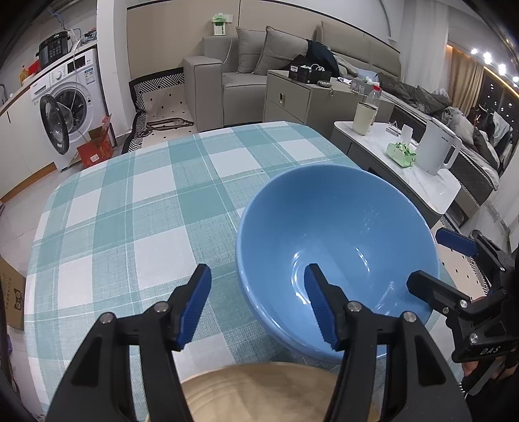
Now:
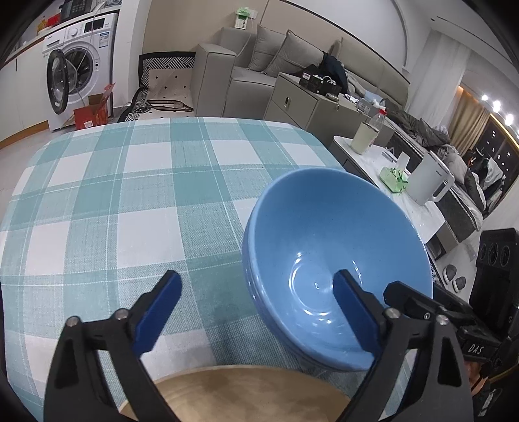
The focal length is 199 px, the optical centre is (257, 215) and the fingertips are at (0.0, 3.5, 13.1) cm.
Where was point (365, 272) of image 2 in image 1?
[370, 259]
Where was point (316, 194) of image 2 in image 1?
[305, 192]
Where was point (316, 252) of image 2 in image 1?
[318, 247]
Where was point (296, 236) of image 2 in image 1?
[295, 235]
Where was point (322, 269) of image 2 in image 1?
[326, 262]
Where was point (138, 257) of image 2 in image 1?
[157, 277]
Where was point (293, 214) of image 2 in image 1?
[286, 215]
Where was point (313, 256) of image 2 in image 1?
[315, 251]
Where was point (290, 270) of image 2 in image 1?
[294, 268]
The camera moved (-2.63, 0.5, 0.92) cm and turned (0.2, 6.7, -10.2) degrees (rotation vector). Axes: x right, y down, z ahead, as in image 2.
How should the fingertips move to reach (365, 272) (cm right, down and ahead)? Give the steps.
Match in image 1: (370, 259)
Lens distortion: large, but it has little effect on this depth
With the camera's turn undone = (370, 259) rotated by (-0.2, -6.7, 10.2) degrees = (332, 274)
Parallax in x = 332 - 365 = -33 px
Pixels from centre = 332 - 257 = 75 px
Depth = (focal length * move right - pixels from centre * move ahead) / parallax = (199 * (-2.63) - 75 * 0.92) / (-33) = (-523.37 - 69) / (-33) = -592.37 / (-33) = 18.0 cm
Right of the camera ~ 11.3 cm
Down from the camera ~ 5.9 cm
From the fingertips = (right, down, depth) - fingertips = (11.3, 5.9, 18.0) - (0.0, 3.5, 13.1) = (11.3, 2.4, 4.9) cm
Between the fingers? no
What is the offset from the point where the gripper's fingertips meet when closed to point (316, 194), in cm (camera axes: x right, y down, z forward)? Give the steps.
Match in image 1: (305, 192)
Lens distortion: small
With the camera's turn undone = (305, 192) rotated by (-0.2, -6.7, 10.2) degrees = (284, 200)
Parallax in x = 284 - 316 = -32 px
Pixels from centre = 284 - 257 = 27 px
Depth = (focal length * move right - pixels from centre * move ahead) / parallax = (199 * (-2.63) - 27 * 0.92) / (-32) = (-523.37 - 24.84) / (-32) = -548.21 / (-32) = 17.1 cm
Right of the camera ~ 5.2 cm
Down from the camera ~ -1.9 cm
From the fingertips = (right, down, depth) - fingertips = (5.2, -1.9, 17.1) - (0.0, 3.5, 13.1) = (5.2, -5.4, 4.0) cm
Between the fingers? no
